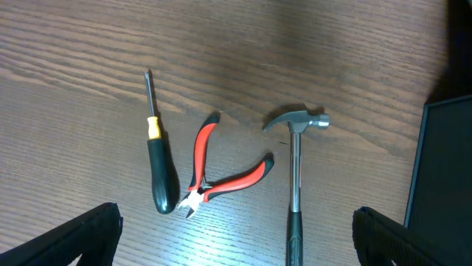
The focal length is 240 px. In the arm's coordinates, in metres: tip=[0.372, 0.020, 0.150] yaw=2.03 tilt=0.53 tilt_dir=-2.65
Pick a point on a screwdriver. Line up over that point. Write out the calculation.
Screwdriver: at (164, 180)
Spot straight below the gripper: (238, 176)
Offset right in the image ≈ -0.073 m
Offset up in the image ≈ -0.004 m
Image right, in the arm's axes = (cos(yaw), sin(yaw)) = (cos(2.03), sin(2.03)) = (-0.443, 0.896)
Image up, in the arm's axes = (-sin(yaw), cos(yaw)) = (-0.896, -0.443)
Move = offset right * image right + offset up * image up = -0.073 * (-0.443, 0.896) + (-0.004) * (-0.896, -0.443) = (0.036, -0.064) m
Goal = tip + move = (0.372, 0.020) + (0.036, -0.064) = (0.408, -0.044) m
Distance to move = sqrt(0.036^2 + (-0.064)^2) = 0.073 m
Lined up to begin with (within 0.02 m)? 0.073 >= 0.02, so no
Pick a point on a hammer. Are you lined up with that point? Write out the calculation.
Hammer: at (300, 120)
Spot straight below the gripper: (238, 176)
Offset right in the image ≈ 0.062 m
Offset up in the image ≈ 0.058 m
Image right, in the arm's axes = (cos(yaw), sin(yaw)) = (cos(2.03), sin(2.03)) = (-0.443, 0.896)
Image up, in the arm's axes = (-sin(yaw), cos(yaw)) = (-0.896, -0.443)
Move = offset right * image right + offset up * image up = 0.062 * (-0.443, 0.896) + 0.058 * (-0.896, -0.443) = (-0.079, 0.030) m
Goal = tip + move = (0.372, 0.020) + (-0.079, 0.030) = (0.293, 0.050) m
Distance to move = sqrt((-0.079)^2 + 0.030^2) = 0.085 m
Lined up (within 0.02 m)? 0.085 >= 0.02, so no
